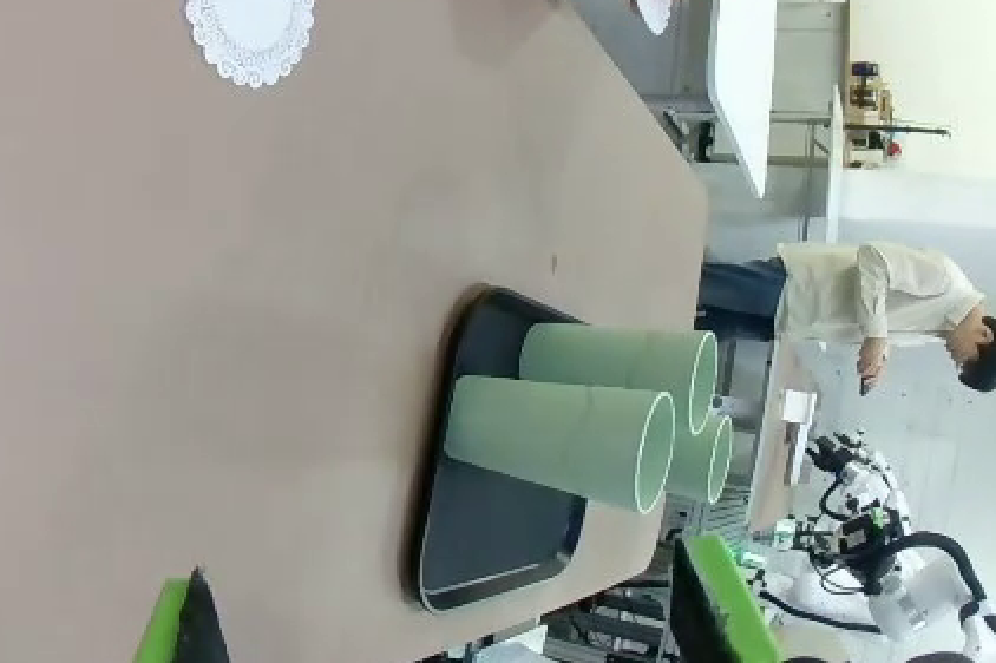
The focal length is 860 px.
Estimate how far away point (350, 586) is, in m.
0.55
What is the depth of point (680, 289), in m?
1.19
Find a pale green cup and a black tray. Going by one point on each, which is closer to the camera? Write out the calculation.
Pale green cup: pixel (598, 442), depth ≈ 55.5 cm
Black tray: pixel (496, 532), depth ≈ 73.4 cm
Comparison: 55.5 < 73.4
Answer: pale green cup
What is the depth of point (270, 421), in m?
0.47
